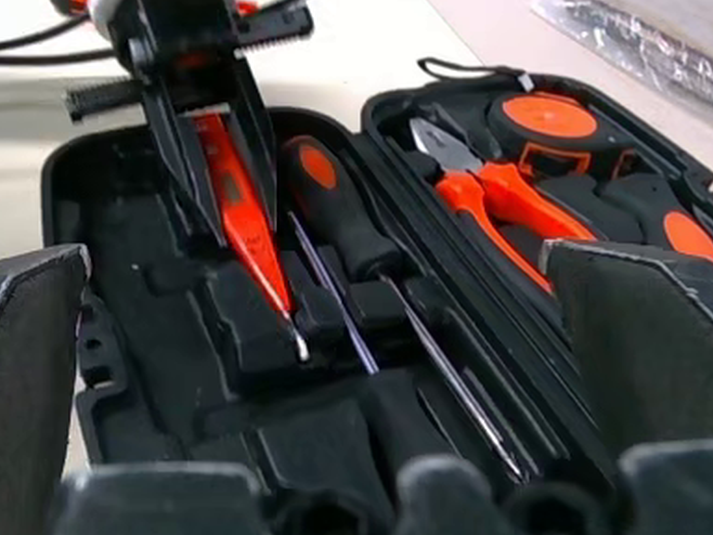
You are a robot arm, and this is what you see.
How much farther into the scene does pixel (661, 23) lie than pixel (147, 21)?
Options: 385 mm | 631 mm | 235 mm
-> 235 mm
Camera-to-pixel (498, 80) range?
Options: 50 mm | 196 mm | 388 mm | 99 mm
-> 388 mm
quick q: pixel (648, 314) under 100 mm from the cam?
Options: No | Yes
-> Yes
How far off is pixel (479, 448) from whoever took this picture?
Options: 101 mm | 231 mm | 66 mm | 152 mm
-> 231 mm
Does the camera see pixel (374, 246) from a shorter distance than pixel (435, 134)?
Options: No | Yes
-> Yes
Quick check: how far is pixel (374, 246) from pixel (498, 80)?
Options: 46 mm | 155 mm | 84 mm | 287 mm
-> 155 mm
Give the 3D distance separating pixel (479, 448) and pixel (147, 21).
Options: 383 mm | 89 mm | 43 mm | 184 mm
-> 184 mm
